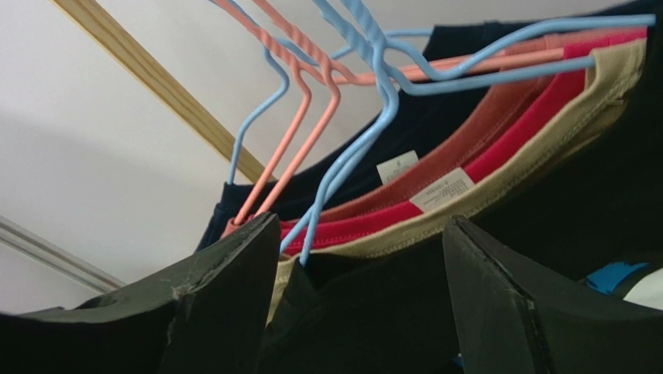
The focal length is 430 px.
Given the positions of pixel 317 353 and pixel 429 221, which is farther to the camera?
pixel 317 353

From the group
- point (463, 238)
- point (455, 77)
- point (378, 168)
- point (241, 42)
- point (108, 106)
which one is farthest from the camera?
point (108, 106)

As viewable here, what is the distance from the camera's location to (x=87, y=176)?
2.498 feet

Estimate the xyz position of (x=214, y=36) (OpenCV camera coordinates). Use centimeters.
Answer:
(-14.4, -18.6, 53.5)

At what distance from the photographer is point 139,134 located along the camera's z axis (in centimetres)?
67.7

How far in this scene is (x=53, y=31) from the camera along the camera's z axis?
55.1cm

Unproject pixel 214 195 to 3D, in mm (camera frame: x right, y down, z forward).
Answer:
(-205, 13, 777)

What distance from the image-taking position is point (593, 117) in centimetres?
17.4

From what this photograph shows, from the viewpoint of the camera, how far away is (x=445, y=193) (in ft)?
0.690

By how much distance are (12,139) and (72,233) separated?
25.9cm

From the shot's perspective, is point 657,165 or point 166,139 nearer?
point 657,165

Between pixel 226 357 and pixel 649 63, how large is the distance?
0.177 m

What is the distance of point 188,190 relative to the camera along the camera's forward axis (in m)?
0.772

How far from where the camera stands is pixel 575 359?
0.054 m

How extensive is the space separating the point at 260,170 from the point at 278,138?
145 millimetres

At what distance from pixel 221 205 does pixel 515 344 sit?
265mm

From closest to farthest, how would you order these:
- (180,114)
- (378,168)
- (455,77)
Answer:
(455,77), (378,168), (180,114)

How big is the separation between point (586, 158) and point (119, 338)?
192 mm

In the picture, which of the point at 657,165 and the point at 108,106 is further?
the point at 108,106

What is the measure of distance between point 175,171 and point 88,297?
0.472 m

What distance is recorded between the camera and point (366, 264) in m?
0.235

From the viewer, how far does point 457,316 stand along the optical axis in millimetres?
119

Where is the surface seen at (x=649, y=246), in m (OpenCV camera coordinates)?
(0.181, 0.034, 0.233)
